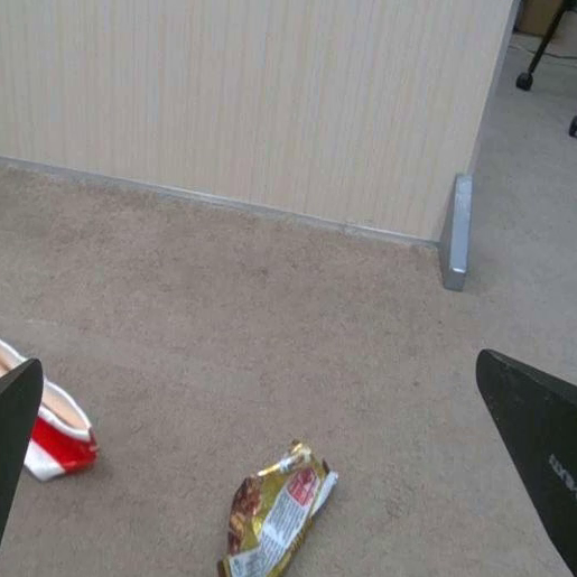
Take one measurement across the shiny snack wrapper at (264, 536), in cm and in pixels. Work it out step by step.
Real span ≈ 6.9 cm
Edge pixels: (229, 515), (294, 554)
Span in the image = √((294 - 229)² + (554 - 515)²) = 76 px
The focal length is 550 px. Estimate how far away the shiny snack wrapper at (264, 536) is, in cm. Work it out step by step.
Distance = focal length × real span / span in the image = 550 × 6.9 / 76 = 49.9 cm
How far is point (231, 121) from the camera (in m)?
1.034
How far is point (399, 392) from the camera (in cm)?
73.6
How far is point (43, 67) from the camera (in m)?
1.048
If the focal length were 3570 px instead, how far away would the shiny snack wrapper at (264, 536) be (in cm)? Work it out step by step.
Distance = focal length × real span / span in the image = 3570 × 6.9 / 76 = 324.1 cm
